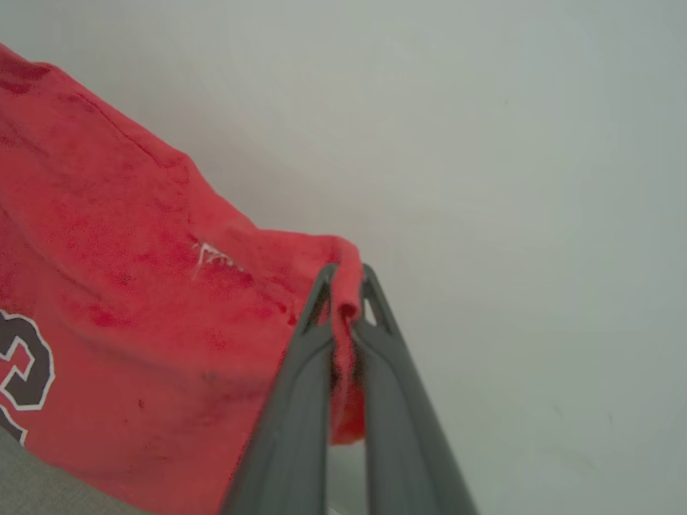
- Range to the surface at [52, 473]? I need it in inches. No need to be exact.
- About 9 in
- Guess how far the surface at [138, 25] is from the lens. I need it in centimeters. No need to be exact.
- About 29 cm
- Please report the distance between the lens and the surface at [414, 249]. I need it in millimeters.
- About 282 mm
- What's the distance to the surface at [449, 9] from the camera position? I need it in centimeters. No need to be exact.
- About 24 cm
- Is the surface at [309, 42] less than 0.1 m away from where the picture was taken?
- No
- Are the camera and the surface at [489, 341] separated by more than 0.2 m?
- Yes
